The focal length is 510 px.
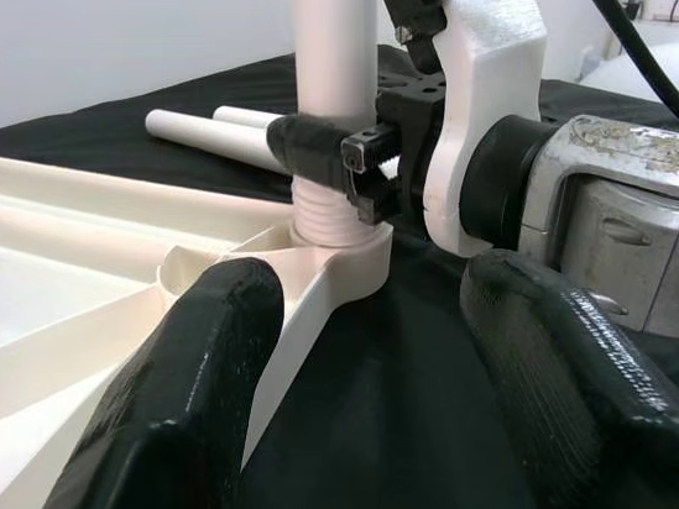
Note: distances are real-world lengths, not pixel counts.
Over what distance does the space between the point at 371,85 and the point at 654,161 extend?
10.7 centimetres

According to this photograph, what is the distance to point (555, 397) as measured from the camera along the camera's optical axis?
67 mm

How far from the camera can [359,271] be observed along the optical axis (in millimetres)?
251

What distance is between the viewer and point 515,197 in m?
0.15

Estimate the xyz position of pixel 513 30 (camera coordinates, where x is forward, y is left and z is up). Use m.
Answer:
(0.159, -0.055, 0.071)

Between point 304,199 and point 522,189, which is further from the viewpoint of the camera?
point 304,199

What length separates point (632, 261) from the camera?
0.13m

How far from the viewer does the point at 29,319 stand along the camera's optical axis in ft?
0.81

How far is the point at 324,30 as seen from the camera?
19.0cm

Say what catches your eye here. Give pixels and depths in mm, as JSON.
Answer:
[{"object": "corner socket", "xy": [360, 271], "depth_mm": 251}]

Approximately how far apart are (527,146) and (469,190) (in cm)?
2.2

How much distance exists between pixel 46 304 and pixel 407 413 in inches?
7.56

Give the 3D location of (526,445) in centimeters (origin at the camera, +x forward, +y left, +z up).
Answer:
(7.5, -2.7, -2.8)

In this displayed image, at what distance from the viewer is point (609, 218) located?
0.13 meters

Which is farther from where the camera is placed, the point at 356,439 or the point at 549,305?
the point at 356,439

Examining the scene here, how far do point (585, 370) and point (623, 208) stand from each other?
81 millimetres

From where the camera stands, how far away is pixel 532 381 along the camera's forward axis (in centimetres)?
7.3

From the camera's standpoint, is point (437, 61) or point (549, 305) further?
point (437, 61)
